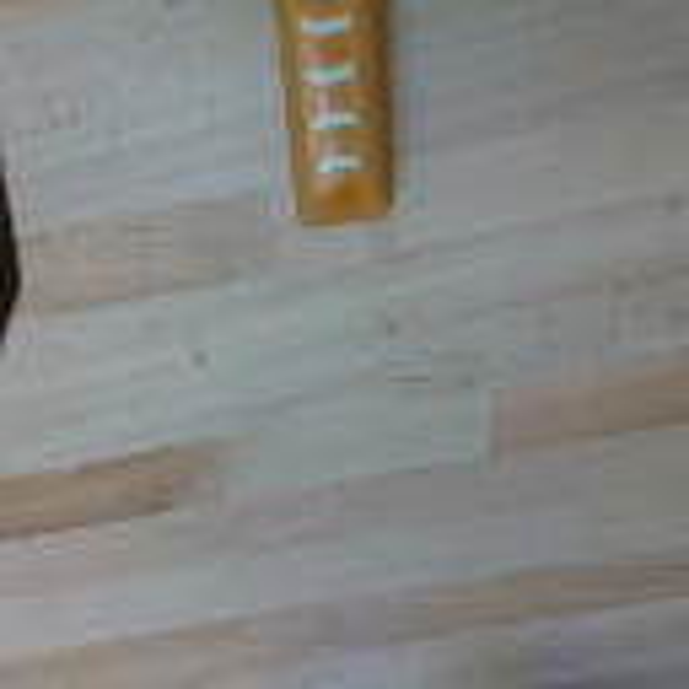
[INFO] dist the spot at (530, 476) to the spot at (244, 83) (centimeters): 24.1
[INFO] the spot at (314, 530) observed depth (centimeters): 42.6
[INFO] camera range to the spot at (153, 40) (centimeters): 31.8
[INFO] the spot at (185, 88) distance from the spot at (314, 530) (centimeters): 21.7
